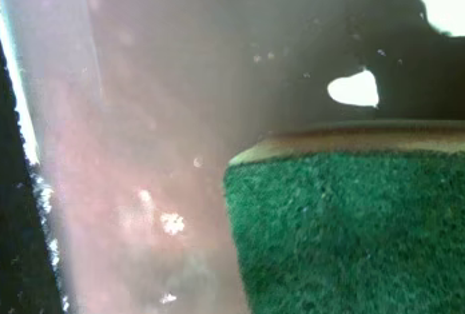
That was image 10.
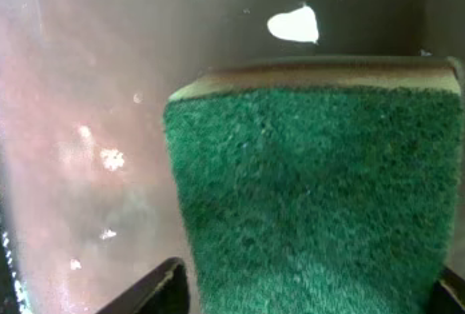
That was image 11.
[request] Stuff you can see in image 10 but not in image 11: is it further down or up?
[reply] Up
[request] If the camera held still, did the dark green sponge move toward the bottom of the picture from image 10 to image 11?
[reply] No
